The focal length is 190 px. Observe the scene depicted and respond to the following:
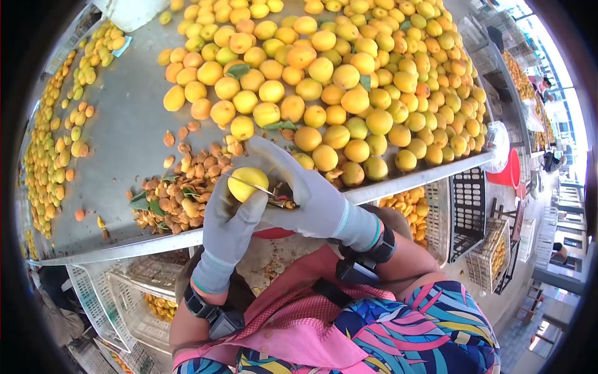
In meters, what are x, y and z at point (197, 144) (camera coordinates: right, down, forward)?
(-0.211, -0.094, 0.315)

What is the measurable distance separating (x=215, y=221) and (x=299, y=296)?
25.3 cm

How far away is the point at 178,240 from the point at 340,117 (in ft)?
1.17

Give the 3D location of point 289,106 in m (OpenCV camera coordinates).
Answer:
(-0.031, -0.145, 0.296)

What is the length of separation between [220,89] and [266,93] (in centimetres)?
8.3

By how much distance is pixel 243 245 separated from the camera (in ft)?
0.68

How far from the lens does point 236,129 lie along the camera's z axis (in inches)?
11.48

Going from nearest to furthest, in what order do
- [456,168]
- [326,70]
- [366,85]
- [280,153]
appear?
[280,153] → [326,70] → [366,85] → [456,168]

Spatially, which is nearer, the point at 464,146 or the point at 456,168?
the point at 464,146

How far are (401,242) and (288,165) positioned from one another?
19.7cm

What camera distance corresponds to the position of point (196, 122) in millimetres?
297

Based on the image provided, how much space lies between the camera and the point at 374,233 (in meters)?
0.23

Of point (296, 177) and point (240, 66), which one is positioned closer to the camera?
point (296, 177)

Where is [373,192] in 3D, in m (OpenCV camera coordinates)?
(0.115, -0.002, 0.319)

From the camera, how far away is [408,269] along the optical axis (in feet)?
0.82

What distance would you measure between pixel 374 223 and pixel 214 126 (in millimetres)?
322

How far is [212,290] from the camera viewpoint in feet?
0.68

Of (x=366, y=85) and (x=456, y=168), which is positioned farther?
(x=456, y=168)

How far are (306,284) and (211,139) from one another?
36.5cm

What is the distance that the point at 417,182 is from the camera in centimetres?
33.3

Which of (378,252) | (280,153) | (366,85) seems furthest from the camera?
(366,85)

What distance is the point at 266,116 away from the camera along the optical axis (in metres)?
0.29

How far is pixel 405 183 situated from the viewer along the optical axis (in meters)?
0.33
